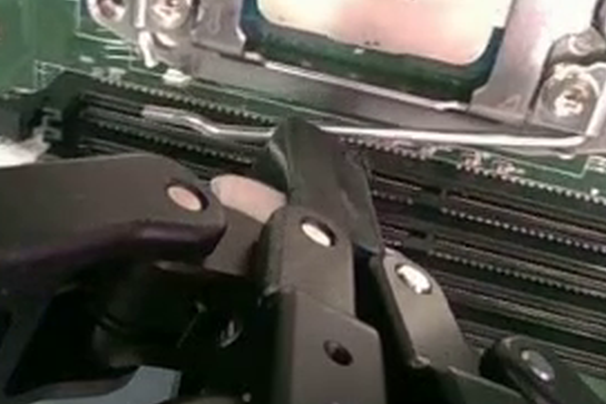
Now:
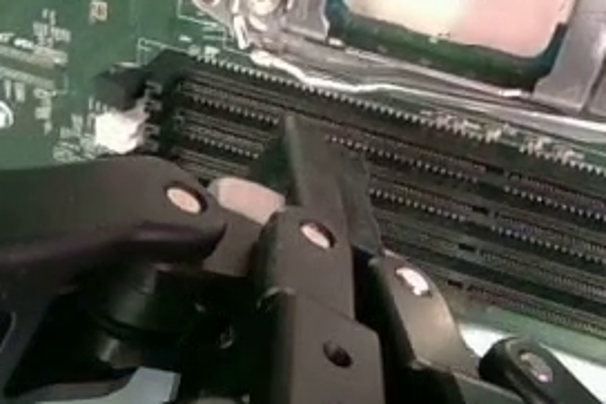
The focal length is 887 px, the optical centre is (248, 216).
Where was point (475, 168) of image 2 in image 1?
[409, 189]
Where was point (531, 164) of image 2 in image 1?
[469, 181]
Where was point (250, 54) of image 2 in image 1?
[159, 74]
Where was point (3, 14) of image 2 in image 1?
out of view
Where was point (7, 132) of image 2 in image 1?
out of view
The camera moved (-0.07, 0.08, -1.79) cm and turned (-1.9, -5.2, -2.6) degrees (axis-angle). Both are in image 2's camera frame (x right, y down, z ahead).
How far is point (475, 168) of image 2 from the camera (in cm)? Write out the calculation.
Same point in image 1: (409, 189)
Lens distortion: small
Corrected for the turn = (409, 189) rotated by (1.9, 5.2, 2.6) degrees = (496, 168)
Disparity in x = 496 − 475 = 21 px
Pixels from centre = 496 − 248 = 248 px
Depth = (focal length × move right − pixels from centre × move ahead) / disparity = (887 × (-0.07) − 248 × (-1.79)) / 21 = (-62.09 − (-443.92)) / 21 = 381.83 / 21 = 18.2 cm
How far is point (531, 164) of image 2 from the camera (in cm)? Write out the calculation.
Same point in image 1: (469, 181)
Lens distortion: small
Corrected for the turn = (469, 181) rotated by (1.9, 5.2, 2.6) degrees = (559, 162)
Disparity in x = 559 − 531 = 28 px
Pixels from centre = 559 − 248 = 311 px
Depth = (focal length × move right − pixels from centre × move ahead) / disparity = (887 × (-0.07) − 311 × (-1.79)) / 28 = (-62.09 − (-556.69)) / 28 = 494.6 / 28 = 17.7 cm
